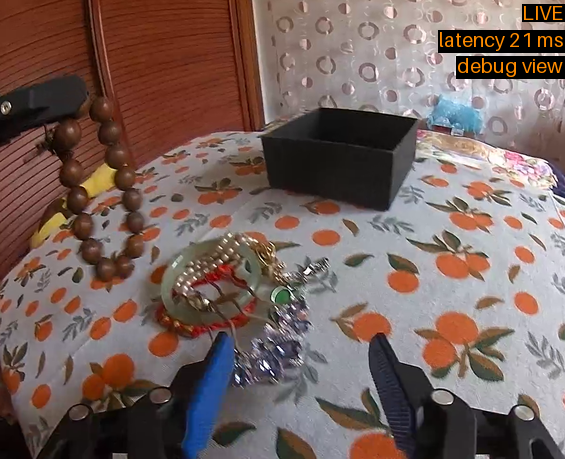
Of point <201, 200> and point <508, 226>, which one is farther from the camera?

point <201, 200>

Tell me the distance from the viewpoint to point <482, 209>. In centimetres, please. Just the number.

23.4

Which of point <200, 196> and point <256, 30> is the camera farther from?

point <256, 30>

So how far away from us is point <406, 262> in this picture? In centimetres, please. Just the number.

19.2

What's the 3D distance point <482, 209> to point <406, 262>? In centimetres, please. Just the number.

12.1

